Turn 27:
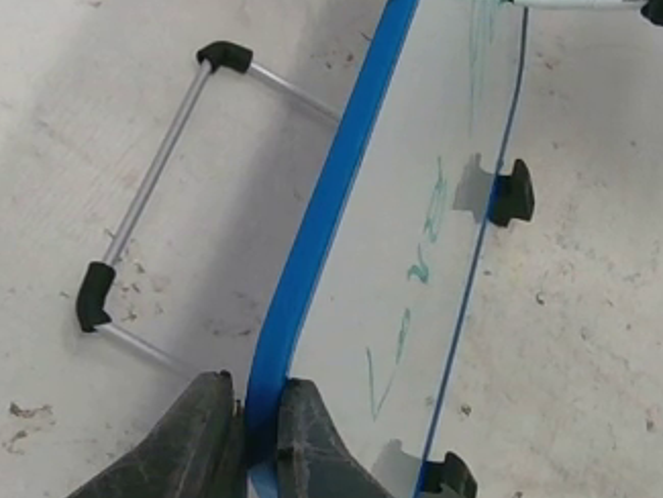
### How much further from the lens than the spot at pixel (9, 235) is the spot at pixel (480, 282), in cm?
9.6 cm

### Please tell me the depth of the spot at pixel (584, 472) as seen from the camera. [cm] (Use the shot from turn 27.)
40.5 cm

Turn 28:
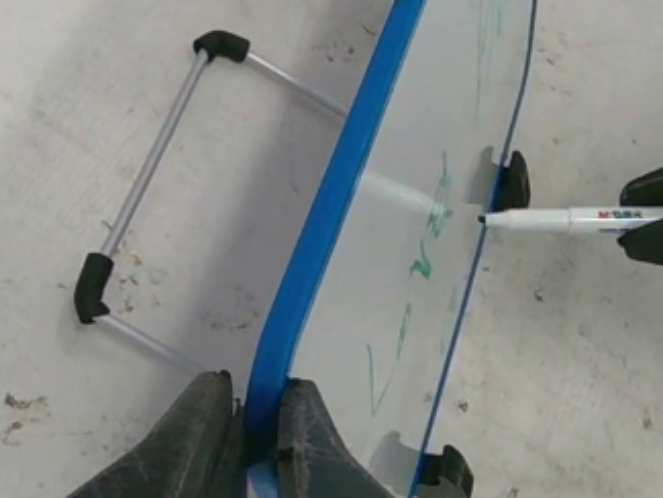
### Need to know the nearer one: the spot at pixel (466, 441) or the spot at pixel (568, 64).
The spot at pixel (466, 441)

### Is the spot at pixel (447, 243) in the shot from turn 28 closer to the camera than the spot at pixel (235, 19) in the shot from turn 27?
Yes

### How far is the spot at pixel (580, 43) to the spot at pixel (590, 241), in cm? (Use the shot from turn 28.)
13.1 cm

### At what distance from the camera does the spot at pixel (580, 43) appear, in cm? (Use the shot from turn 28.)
52.7 cm

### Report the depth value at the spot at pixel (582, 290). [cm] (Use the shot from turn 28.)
44.9 cm

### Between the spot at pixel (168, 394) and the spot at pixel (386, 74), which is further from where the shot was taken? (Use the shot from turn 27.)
The spot at pixel (168, 394)

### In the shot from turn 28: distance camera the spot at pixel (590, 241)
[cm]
46.5 cm

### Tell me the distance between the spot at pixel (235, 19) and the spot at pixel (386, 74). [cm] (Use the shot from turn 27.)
26.3 cm

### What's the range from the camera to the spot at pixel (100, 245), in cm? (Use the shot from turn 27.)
34.1 cm

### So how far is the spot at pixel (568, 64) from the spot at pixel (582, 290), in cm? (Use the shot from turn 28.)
14.2 cm

